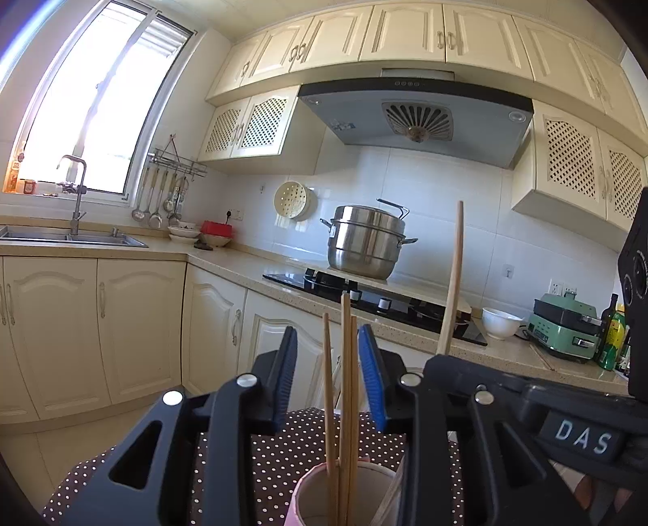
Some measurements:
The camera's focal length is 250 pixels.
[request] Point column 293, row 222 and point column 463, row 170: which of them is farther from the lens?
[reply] Checking point column 293, row 222 against point column 463, row 170, the farther from the camera turns out to be point column 293, row 222.
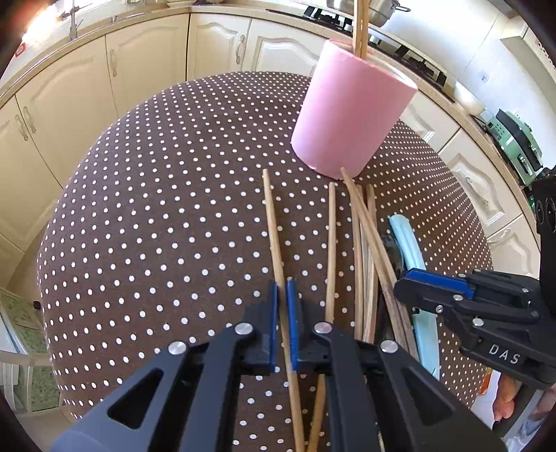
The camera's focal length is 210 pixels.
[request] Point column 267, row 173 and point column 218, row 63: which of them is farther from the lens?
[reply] Checking point column 267, row 173 against point column 218, row 63, the farther from the camera turns out to be point column 218, row 63.
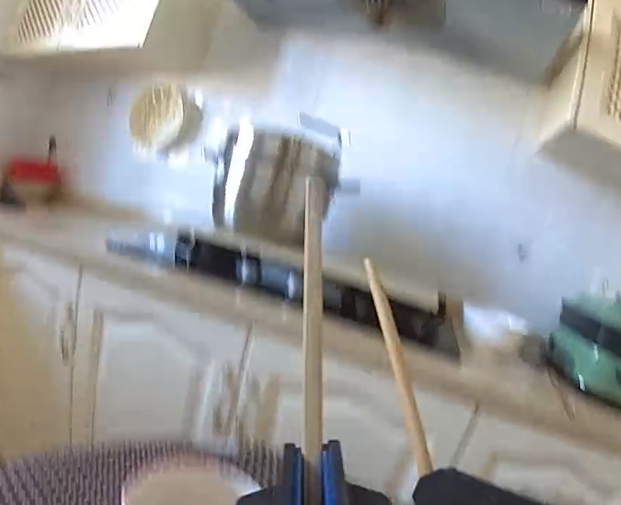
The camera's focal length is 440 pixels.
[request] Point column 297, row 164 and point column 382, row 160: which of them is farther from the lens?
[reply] Checking point column 297, row 164 against point column 382, row 160, the farther from the camera turns out to be point column 382, row 160.
